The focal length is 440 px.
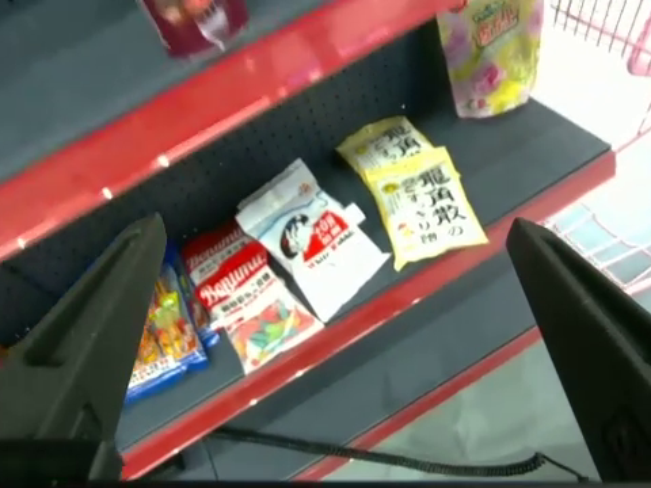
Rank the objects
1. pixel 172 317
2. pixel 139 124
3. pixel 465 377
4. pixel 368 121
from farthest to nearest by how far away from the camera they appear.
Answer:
pixel 465 377 → pixel 368 121 → pixel 172 317 → pixel 139 124

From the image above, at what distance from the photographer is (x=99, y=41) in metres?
0.36

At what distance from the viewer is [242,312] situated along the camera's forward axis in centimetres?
63.8

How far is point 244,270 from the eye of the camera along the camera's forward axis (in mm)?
658

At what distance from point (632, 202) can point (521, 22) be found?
0.71 metres

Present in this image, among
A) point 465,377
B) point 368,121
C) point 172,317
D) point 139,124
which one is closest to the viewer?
point 139,124

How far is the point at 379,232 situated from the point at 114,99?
17.94 inches

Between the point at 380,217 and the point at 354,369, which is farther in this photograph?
the point at 354,369

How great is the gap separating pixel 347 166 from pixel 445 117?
0.19 meters

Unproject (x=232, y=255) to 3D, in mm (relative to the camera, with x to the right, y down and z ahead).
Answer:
(-146, 19, 696)

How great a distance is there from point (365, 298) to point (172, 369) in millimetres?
288

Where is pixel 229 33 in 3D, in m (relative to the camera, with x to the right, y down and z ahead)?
(-0.063, -0.139, 0.296)

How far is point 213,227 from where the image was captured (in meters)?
0.78

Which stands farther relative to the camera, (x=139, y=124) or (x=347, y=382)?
(x=347, y=382)

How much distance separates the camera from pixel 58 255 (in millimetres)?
686

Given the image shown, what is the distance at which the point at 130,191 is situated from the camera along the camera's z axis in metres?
0.68

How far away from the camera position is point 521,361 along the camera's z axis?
3.234ft

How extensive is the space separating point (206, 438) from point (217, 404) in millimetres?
418

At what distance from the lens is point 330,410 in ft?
3.10

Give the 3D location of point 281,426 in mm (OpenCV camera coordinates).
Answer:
(-95, 390, 945)

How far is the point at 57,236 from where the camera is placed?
0.67m

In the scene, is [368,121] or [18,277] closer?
[18,277]

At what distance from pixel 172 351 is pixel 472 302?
2.161ft
